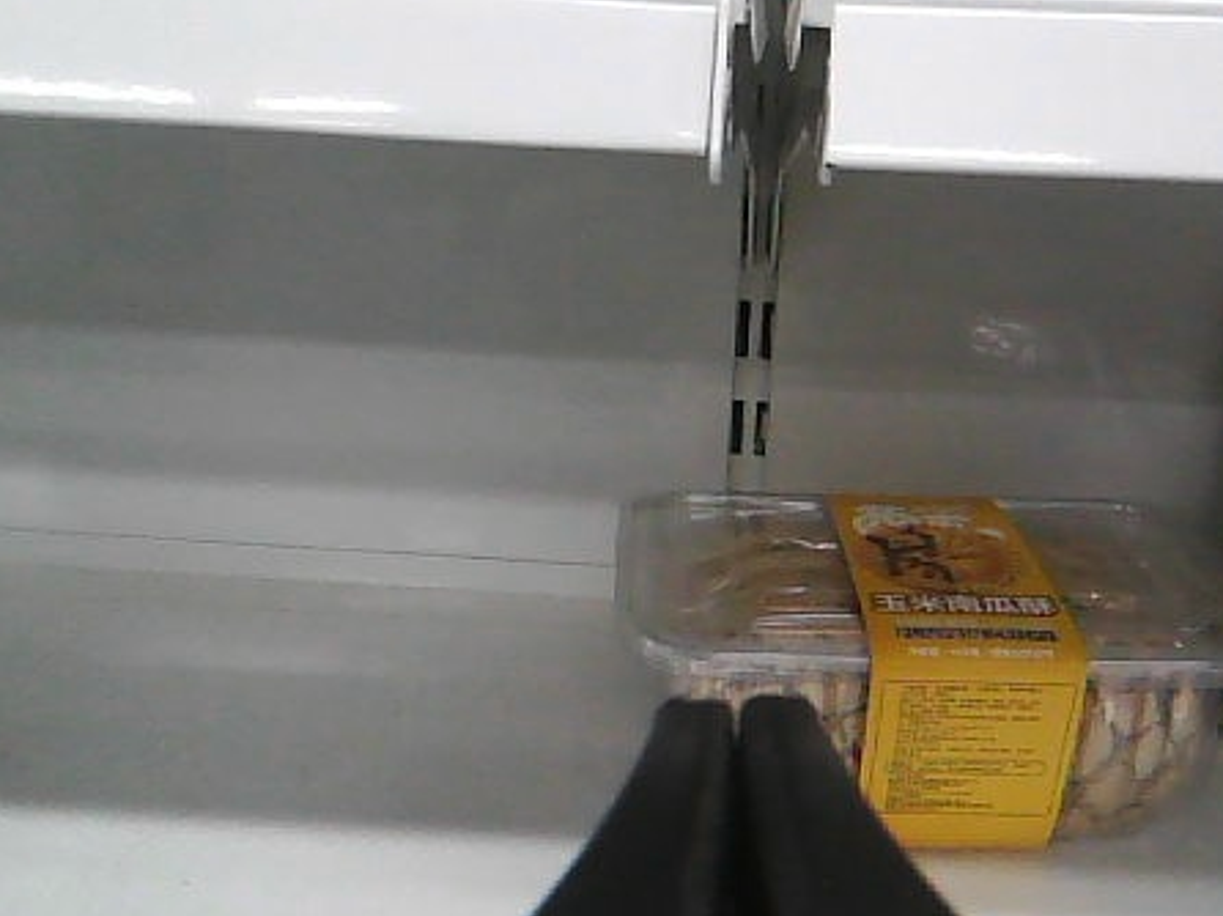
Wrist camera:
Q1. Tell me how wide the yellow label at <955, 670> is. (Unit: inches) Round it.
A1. 3 in

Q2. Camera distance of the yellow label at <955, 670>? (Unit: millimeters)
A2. 446 mm

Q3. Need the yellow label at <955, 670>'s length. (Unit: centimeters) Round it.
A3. 14 cm

